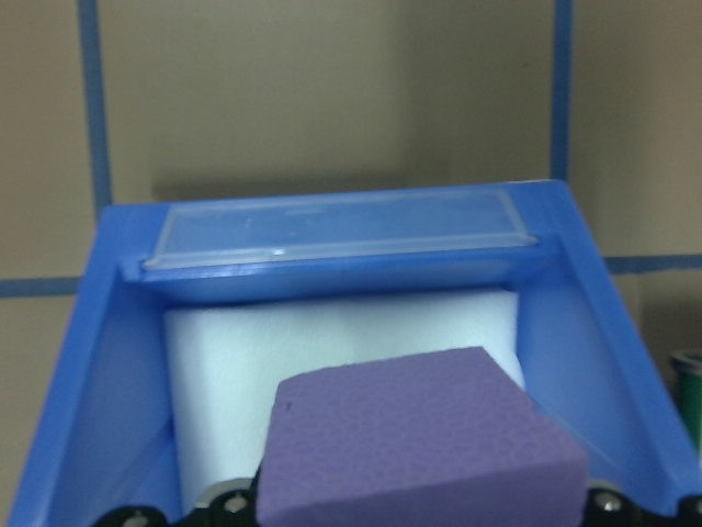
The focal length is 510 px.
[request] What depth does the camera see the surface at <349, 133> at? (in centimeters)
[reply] 27.1 centimeters.
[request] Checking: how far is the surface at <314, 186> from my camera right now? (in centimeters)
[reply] 27.3 centimeters.
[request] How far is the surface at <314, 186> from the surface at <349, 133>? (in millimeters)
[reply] 34 millimeters.
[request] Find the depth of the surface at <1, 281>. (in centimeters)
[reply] 27.0 centimeters.
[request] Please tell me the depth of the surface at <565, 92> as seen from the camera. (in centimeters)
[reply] 27.3 centimeters.
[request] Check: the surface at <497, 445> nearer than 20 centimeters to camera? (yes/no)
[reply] Yes.
